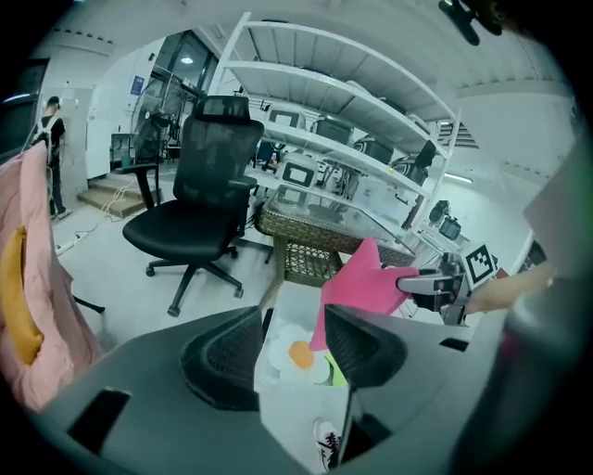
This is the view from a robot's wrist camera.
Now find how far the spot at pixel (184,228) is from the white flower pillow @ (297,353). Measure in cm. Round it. ~79 centimeters
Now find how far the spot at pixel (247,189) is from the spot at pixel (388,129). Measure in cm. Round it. ~145 centimeters
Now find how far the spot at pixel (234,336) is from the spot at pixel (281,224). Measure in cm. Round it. ~34 centimeters
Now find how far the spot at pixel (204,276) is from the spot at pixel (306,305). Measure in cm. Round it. ~71 centimeters
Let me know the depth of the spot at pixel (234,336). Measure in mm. ~63 millimeters
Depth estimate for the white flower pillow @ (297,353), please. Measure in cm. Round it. ~59 centimeters
